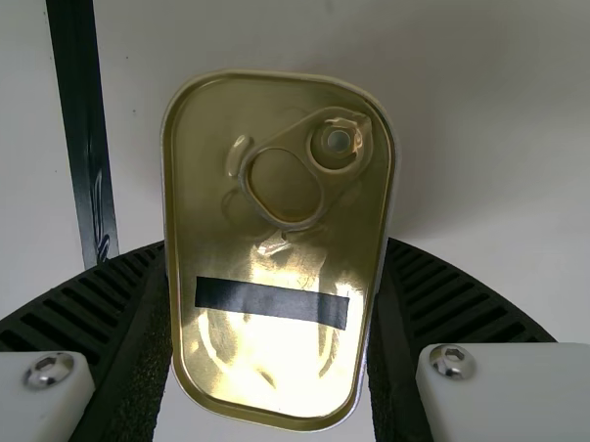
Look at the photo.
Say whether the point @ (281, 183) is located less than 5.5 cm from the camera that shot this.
No.
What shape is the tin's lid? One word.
Rectangular
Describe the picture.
A gold-colored metal tin with a pull tab and a black strip on its lid sits between black gripper fingers above a white surface with a black stripe.
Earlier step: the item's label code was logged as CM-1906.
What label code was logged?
CM-1906
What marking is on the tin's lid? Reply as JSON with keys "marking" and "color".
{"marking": "strip", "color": "black"}
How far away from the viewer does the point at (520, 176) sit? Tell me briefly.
The depth of the point at (520, 176) is 12.7 cm.
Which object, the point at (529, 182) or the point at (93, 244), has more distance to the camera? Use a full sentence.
Comparing how far the point at (529, 182) and the point at (93, 244) are from the camera, the farther is the point at (93, 244).
